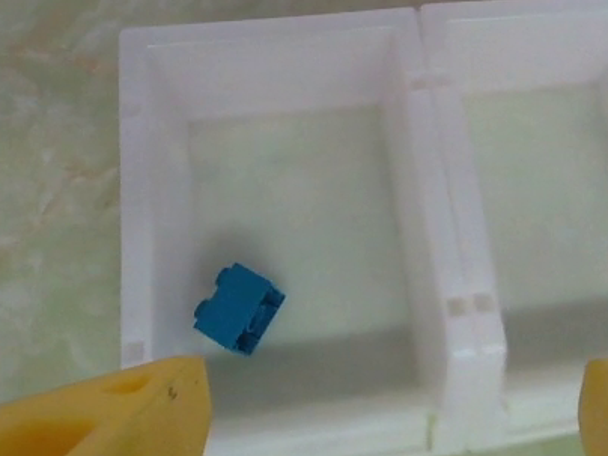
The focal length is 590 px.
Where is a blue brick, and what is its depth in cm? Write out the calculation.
Position in the image: (238, 309)
Edges: (217, 342), (260, 274)
Size in pixels = sqrt((260 - 217)^2 + (342 - 274)^2) = 80 px
True size: about 3.2 cm
Depth = focal length * true size / size in pixels = 590 * 3.2 / 80 = 23.6 cm
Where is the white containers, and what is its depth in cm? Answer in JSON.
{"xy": [423, 53], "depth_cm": 24.3}
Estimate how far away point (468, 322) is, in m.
0.21
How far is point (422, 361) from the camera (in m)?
0.27
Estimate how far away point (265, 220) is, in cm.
29.2
